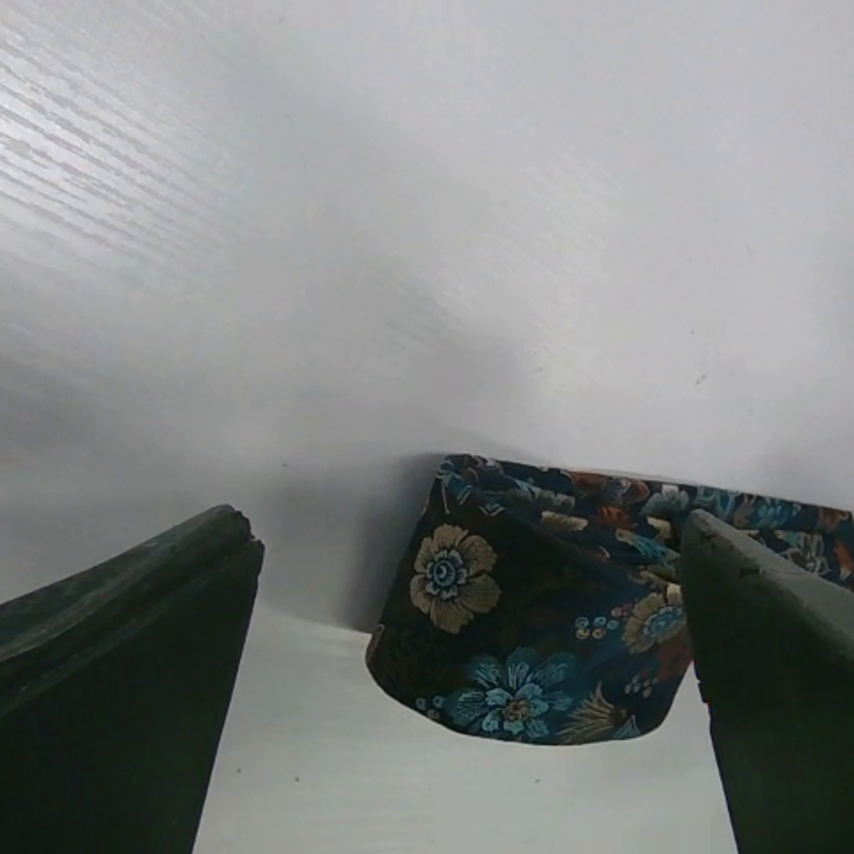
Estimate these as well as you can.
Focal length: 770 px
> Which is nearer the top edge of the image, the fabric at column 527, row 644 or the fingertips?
the fingertips
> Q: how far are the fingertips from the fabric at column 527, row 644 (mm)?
45
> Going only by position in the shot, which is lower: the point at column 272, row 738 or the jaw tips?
the point at column 272, row 738
